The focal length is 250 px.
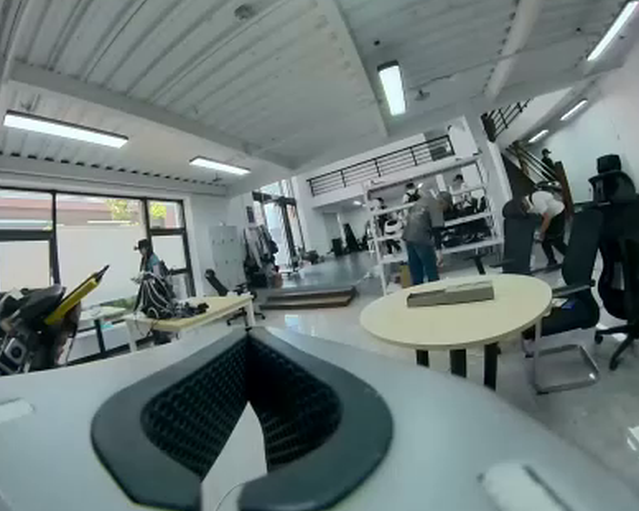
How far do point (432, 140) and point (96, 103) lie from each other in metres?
9.82

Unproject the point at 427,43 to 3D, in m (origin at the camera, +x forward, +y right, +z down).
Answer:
(2.095, 1.302, -2.123)

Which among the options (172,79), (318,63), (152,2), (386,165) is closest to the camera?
(152,2)

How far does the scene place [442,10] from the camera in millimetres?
1625

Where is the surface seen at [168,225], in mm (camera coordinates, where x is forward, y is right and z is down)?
(4346, -3001, -548)

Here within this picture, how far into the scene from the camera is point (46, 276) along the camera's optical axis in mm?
2208

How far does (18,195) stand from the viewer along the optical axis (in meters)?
1.78

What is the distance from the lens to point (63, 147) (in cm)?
183.7

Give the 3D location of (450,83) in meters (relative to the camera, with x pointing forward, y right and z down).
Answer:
(3.066, 2.049, -2.335)

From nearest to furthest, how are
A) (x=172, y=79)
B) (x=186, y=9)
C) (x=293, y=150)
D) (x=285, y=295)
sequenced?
1. (x=186, y=9)
2. (x=172, y=79)
3. (x=293, y=150)
4. (x=285, y=295)

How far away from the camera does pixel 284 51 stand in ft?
5.78

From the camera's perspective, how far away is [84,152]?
2148 mm

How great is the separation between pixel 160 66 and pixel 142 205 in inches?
124.54

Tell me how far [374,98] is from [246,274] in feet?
15.14

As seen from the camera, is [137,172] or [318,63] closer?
[318,63]

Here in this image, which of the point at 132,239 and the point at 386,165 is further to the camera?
the point at 386,165

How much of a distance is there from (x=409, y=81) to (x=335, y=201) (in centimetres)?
398.8

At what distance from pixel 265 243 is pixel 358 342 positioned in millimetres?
3697

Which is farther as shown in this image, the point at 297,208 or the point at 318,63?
the point at 297,208

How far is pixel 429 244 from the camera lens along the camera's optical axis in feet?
11.06

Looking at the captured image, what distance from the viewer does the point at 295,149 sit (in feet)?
14.05

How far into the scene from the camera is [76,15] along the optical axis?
602 millimetres

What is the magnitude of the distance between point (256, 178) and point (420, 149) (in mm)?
6164
